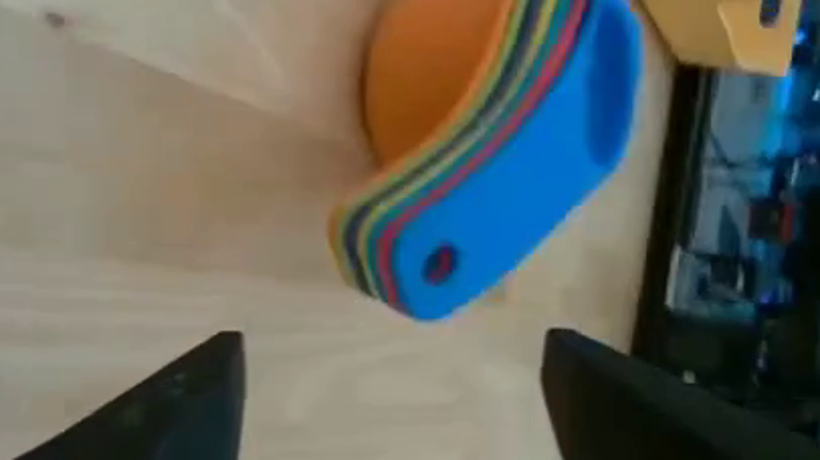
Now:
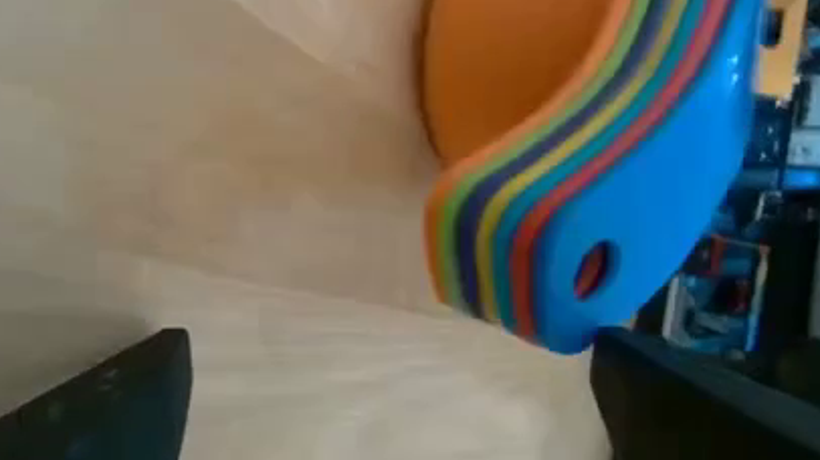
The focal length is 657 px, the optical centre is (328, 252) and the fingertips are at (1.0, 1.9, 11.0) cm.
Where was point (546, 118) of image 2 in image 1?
[417, 154]
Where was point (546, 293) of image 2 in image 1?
[404, 282]
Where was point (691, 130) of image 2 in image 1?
[533, 151]
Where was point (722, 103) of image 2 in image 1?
[566, 127]
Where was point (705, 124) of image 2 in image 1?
[547, 144]
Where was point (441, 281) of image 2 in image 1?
[343, 273]
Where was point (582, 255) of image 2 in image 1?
[428, 255]
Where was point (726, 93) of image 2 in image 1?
[571, 119]
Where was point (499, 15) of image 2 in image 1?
[411, 63]
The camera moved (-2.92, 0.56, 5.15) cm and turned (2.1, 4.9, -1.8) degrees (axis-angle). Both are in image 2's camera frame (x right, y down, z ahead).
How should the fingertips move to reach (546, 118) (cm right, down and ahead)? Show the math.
Match in image 1: (417, 154)
Lens distortion: small
Without the rotation = (417, 154) rotated by (-2.1, -4.9, 1.8) degrees = (363, 181)
Shift in x = 363 - 546 = -183 px
Pixels from centre = 363 - 328 = 35 px
Depth = (focal length * move right - pixels from centre * move ahead) / shift = (657 * (-2.92) - 35 * 5.15) / (-183) = (-1918.44 - 180.25) / (-183) = -2098.69 / (-183) = 11.5 cm
Right of the camera = (x - centre x) * depth / focal length = (546 - 328) * 11.5 / 657 = 3.8 cm
Down from the camera = (y - centre y) * depth / focal length = (118 - 252) * 11.5 / 657 = -2.3 cm
Offset = (right, down, depth) - fingertips = (3.8, -2.3, 11.5) - (1.0, 1.9, 11.0) = (2.8, -4.2, 0.5) cm
Between the fingers? no
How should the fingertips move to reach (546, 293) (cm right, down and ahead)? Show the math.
Match in image 1: (404, 282)
Lens distortion: small
Without the rotation = (404, 282) rotated by (-2.1, -4.9, 1.8) degrees = (346, 307)
Shift in x = 346 - 546 = -200 px
Pixels from centre = 346 - 328 = 18 px
Depth = (focal length * move right - pixels from centre * move ahead) / shift = (657 * (-2.92) - 18 * 5.15) / (-200) = (-1918.44 - 92.7) / (-200) = -2011.14 / (-200) = 10.1 cm
Right of the camera = (x - centre x) * depth / focal length = (546 - 328) * 10.1 / 657 = 3.4 cm
Down from the camera = (y - centre y) * depth / focal length = (293 - 252) * 10.1 / 657 = 0.6 cm
Offset = (right, down, depth) - fingertips = (3.4, 0.6, 10.1) - (1.0, 1.9, 11.0) = (2.4, -1.3, -0.9) cm
Between the fingers? maybe
